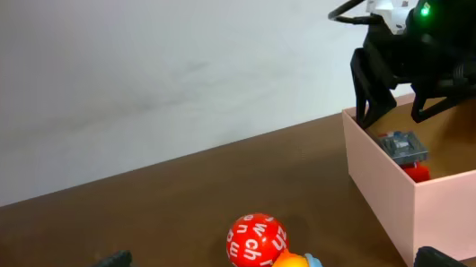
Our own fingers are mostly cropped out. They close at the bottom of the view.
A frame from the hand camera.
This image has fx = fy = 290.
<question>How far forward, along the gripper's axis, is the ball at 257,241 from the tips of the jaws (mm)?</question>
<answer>Around 153 mm to go.</answer>
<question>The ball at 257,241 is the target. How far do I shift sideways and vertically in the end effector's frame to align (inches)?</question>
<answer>Move the gripper 0.8 in left and 4.9 in down.</answer>
